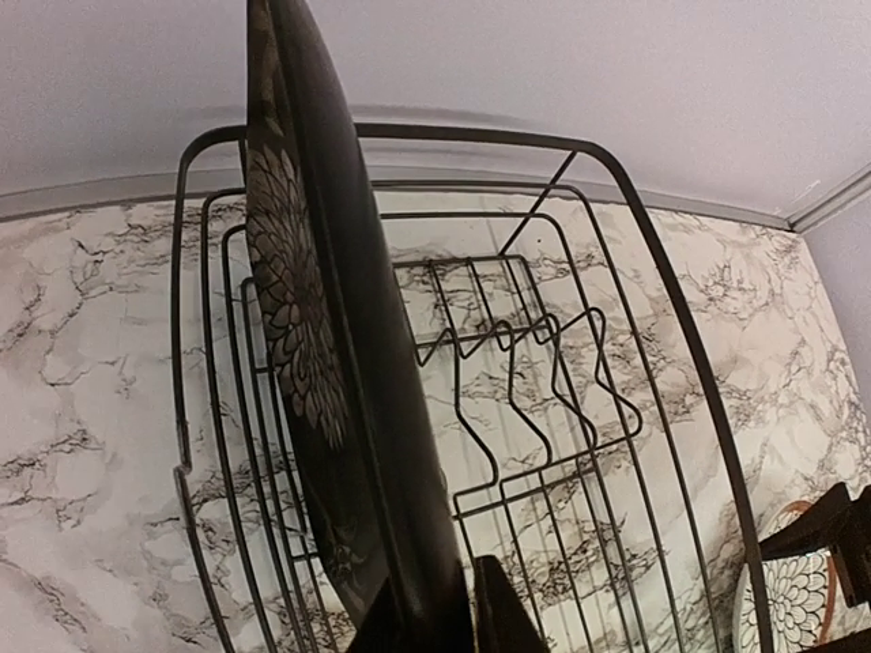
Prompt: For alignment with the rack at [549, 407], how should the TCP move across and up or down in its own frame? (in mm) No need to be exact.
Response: 73 to the right, 89 down

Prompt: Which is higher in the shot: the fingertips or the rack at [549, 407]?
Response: the rack at [549, 407]

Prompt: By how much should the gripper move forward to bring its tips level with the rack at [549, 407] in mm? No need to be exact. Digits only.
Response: 208

